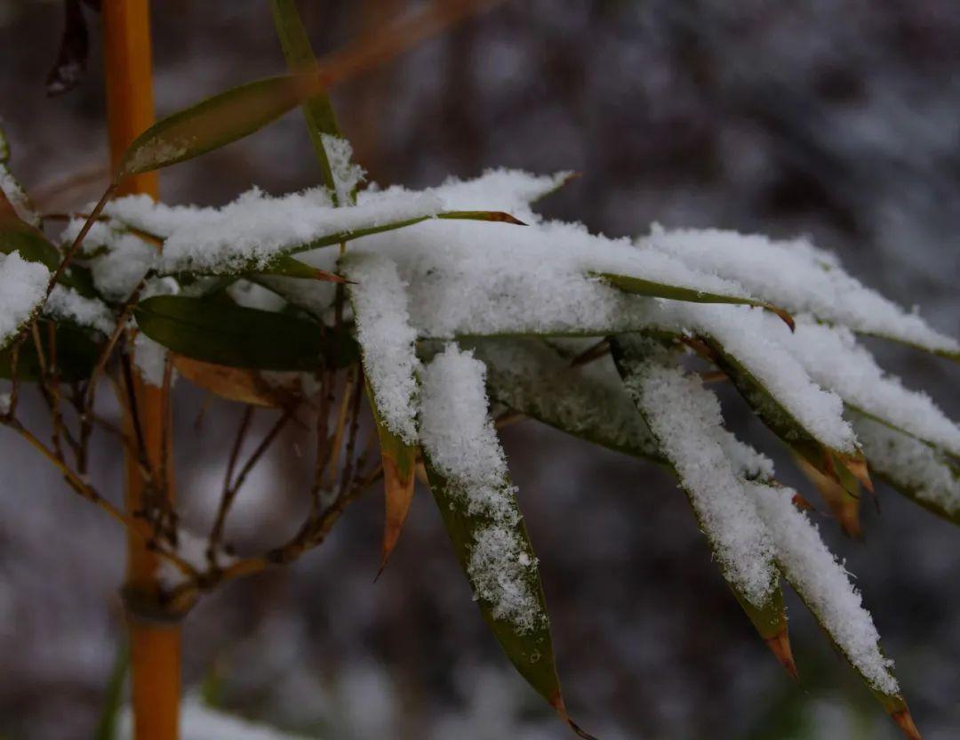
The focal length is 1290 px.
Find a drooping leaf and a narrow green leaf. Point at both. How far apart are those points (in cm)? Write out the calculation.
Drooping leaf: pixel (708, 481), depth: about 33.1 cm
Narrow green leaf: pixel (241, 334), depth: about 35.7 cm
Difference across the image: about 13.0 cm
Depth difference = 35.7 - 33.1 = 2.6 cm
Distance = sqrt(difference across the image^2 + depth difference^2) = sqrt(13.0^2 + 2.6^2) = 13.3 cm
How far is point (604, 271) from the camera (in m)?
0.340
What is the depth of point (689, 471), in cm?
33.1
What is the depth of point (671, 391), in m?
0.343
